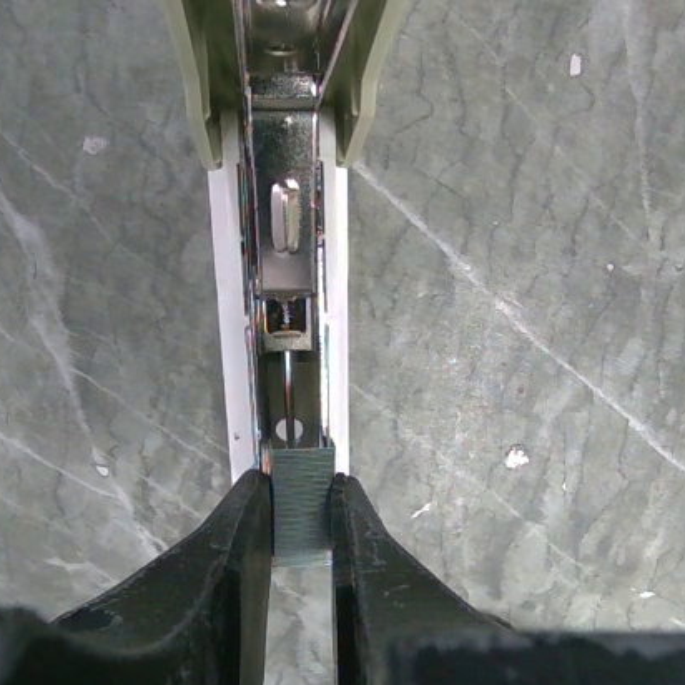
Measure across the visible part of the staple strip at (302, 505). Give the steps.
Real size: about 2.5 cm
Edges: (302, 449), (302, 566)
Size in pixels = 566 - 449 = 117 px
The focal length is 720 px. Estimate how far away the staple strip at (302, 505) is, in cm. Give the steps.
Depth = focal length * real size / size in pixels = 720 * 2.5 / 117 = 15.4 cm
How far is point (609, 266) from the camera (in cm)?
17.9
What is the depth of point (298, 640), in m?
0.213
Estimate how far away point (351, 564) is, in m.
0.095
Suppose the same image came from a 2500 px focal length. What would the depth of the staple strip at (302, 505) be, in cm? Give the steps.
Depth = focal length * real size / size in pixels = 2500 * 2.5 / 117 = 53.4 cm
